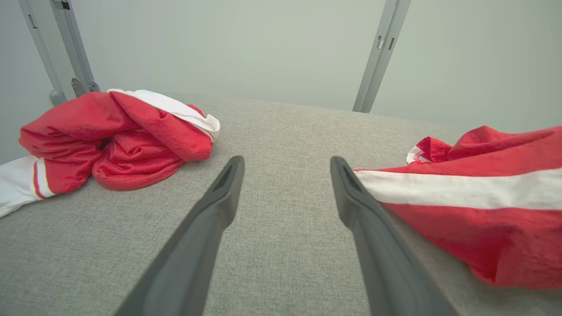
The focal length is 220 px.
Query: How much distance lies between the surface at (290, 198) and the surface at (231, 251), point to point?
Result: Approximately 81 mm.
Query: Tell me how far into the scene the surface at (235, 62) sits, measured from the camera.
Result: Approximately 650 mm.
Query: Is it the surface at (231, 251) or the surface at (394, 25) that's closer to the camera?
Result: The surface at (231, 251).
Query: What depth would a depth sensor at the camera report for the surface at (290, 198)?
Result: Approximately 233 mm.
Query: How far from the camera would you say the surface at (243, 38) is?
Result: Approximately 614 mm.
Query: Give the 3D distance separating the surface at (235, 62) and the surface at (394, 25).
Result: Approximately 475 mm.
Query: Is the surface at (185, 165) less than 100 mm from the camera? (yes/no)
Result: No.
